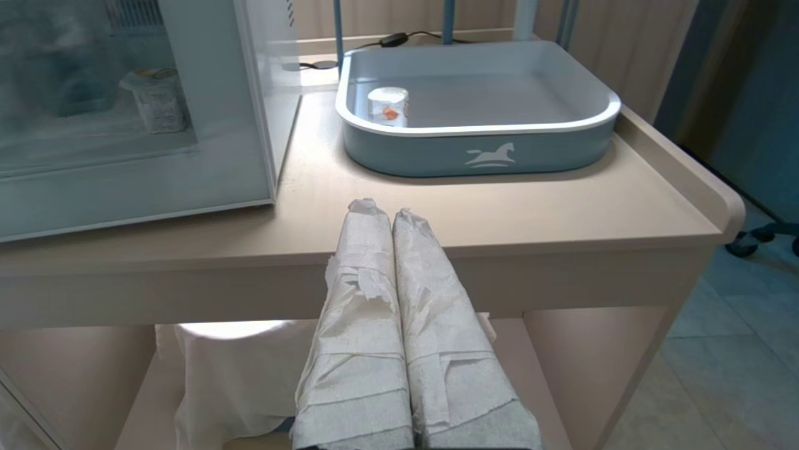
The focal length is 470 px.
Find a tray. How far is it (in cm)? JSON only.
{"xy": [513, 110], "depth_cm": 67.3}
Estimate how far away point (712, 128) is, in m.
2.087
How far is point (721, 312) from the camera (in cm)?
146.4
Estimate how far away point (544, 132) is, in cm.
50.5
